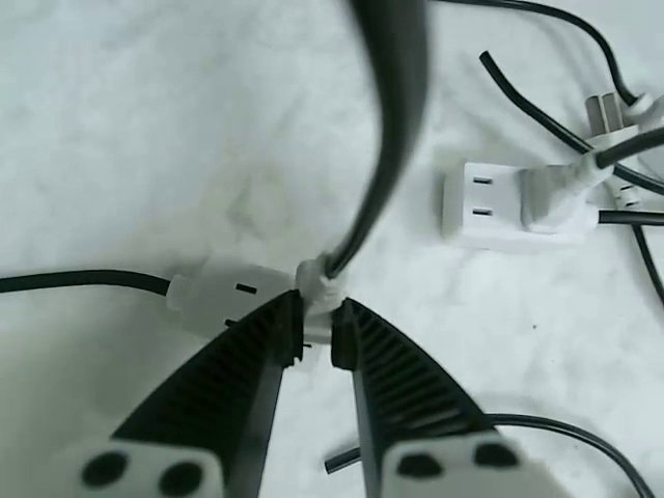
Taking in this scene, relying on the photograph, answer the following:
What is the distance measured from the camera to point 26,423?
0.501 feet

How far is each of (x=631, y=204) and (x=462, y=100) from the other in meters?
0.08

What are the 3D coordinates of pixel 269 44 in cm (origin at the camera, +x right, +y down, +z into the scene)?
(-3.0, -8.4, 19.1)

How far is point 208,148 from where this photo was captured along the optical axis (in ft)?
0.59

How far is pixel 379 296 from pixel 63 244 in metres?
0.11

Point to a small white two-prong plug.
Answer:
(315,282)

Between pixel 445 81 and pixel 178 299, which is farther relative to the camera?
pixel 445 81

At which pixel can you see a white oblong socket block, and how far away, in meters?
(223, 292), 0.168 meters

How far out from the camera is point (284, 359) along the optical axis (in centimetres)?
12.1

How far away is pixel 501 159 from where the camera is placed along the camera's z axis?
7.68 inches

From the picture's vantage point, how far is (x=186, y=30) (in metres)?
0.19

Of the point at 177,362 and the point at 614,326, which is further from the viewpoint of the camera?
the point at 614,326

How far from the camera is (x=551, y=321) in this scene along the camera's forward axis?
0.603 ft

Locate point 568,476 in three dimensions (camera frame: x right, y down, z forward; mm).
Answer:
(83, 84, 172)

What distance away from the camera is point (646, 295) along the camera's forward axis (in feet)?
0.63

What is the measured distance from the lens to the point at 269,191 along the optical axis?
7.05 inches

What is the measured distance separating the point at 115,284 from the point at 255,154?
0.07 metres

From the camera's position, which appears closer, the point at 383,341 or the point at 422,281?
the point at 383,341

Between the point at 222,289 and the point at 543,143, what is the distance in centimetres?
14.5
